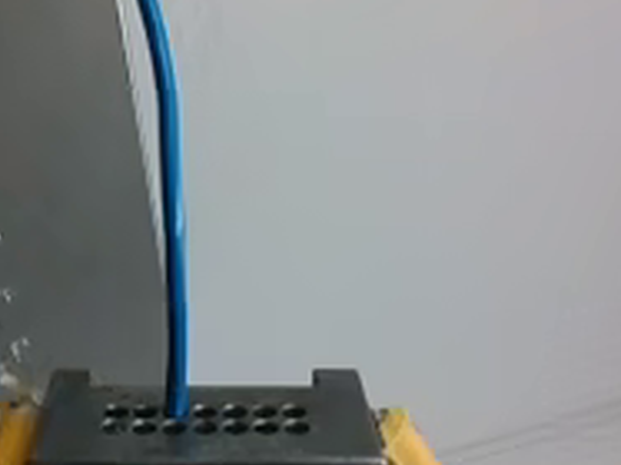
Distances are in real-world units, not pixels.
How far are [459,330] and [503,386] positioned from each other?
5.23 inches

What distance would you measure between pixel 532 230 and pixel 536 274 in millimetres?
66

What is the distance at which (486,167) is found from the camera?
1152mm

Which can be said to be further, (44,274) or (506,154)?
(506,154)

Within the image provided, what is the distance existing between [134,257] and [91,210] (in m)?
0.022

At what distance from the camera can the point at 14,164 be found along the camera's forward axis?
0.922ft

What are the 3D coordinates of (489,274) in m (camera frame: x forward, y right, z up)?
(1.236, 0.213, -0.051)

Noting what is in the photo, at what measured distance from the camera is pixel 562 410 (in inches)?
55.48

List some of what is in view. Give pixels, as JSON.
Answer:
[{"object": "blue cable", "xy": [167, 127]}]

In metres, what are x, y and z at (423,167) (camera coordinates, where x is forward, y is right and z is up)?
(1.118, 0.121, 0.069)

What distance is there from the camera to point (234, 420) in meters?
0.120

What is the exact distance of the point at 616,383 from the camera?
1417mm

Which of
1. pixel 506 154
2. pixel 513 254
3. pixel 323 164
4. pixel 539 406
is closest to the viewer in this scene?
pixel 323 164

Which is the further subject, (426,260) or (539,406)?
(539,406)

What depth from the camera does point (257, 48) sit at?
3.172ft

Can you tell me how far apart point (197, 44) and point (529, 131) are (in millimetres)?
406

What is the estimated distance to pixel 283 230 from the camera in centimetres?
109.2

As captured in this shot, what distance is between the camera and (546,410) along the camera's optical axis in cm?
139.8
